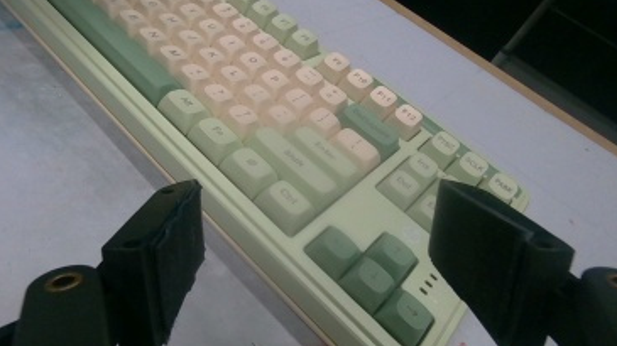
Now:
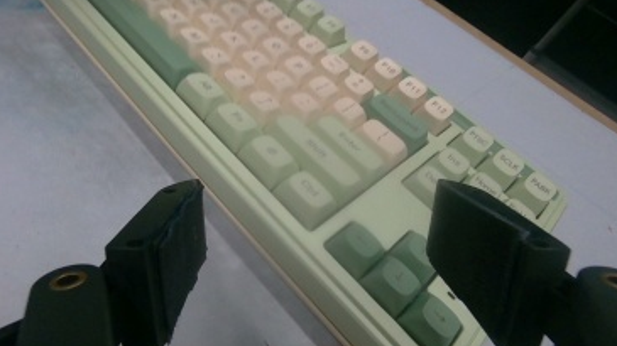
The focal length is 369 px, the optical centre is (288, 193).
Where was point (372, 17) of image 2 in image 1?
[345, 26]
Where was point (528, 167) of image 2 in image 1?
[492, 168]
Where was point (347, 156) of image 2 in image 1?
[323, 164]
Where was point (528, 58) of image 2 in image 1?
[497, 60]
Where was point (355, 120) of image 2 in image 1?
[330, 130]
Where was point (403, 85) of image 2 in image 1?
[374, 94]
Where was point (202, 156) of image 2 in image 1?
[185, 169]
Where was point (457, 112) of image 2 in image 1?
[425, 117]
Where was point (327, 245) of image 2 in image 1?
[306, 249]
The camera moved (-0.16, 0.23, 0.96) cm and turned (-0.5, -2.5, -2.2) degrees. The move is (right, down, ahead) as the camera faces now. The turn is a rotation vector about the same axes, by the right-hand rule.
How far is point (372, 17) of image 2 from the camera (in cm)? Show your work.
Same point in image 1: (345, 26)
Lens distortion: small
With the camera's turn undone = (345, 26) rotated by (0.5, 2.5, 2.2) degrees = (368, 23)
Disparity in y = 23 - 17 = 6 px, too small to triangulate
Estimated depth ≈ 35.1 cm
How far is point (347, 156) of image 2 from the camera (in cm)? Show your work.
Same point in image 1: (323, 164)
Lens distortion: small
With the camera's turn undone = (323, 164) rotated by (0.5, 2.5, 2.2) degrees = (341, 162)
Disparity in x = 341 - 347 = -6 px, too small to triangulate
Estimated depth ≈ 16.9 cm
